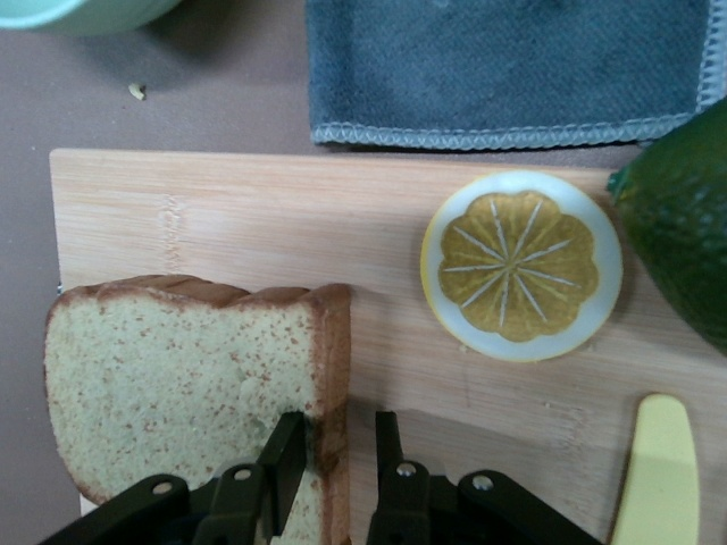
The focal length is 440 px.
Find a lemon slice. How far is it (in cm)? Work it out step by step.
Pixel: (520, 266)
Opposite edges: (451, 196), (590, 335)
Span in the image = √((590 - 451)² + (335 - 196)²) = 197 px
Real span ≈ 5.9 cm
Depth = focal length · real span / span in the image = 440 · 5.9 / 197 = 13.2 cm
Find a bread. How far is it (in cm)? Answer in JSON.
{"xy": [175, 374], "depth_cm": 17.0}
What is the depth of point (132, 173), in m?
0.18
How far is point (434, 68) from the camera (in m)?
0.14
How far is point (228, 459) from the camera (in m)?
0.17
